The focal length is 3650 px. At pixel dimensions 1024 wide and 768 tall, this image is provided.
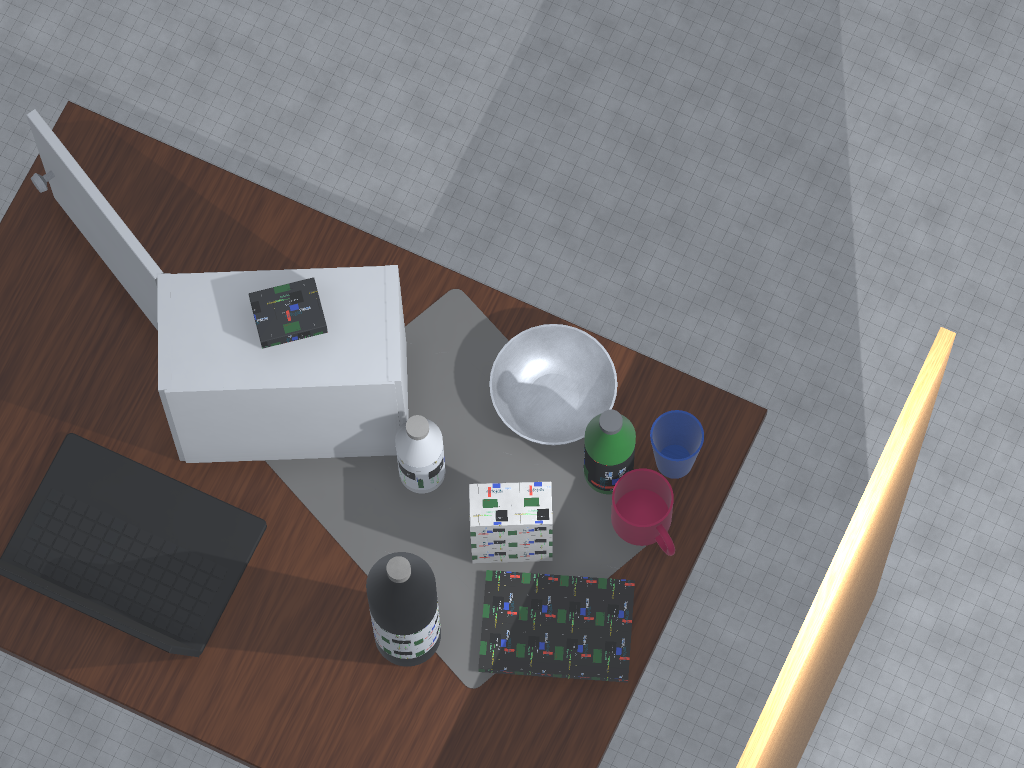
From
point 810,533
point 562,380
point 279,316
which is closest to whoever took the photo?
point 279,316

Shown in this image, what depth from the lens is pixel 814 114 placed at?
5.736 metres

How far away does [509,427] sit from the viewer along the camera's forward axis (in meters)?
4.843

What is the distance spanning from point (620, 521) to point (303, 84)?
49.76 inches

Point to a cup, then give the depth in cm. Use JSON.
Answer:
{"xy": [676, 442], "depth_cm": 488.6}

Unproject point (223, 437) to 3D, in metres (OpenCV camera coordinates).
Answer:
(-0.379, 0.070, 4.797)

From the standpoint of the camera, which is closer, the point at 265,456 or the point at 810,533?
the point at 265,456

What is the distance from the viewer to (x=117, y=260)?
486.3cm

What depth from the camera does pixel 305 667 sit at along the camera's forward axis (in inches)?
189.02

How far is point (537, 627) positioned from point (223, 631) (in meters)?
0.415

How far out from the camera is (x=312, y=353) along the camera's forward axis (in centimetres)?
463.5

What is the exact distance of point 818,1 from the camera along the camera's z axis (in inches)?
228.37

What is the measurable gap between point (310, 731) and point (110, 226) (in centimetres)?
70.8

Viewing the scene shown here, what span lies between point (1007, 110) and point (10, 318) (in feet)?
5.533

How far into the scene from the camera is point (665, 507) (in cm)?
486.2

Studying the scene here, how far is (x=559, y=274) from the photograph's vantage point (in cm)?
565.2

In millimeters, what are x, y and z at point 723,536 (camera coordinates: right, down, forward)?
(319, 230, 5510)
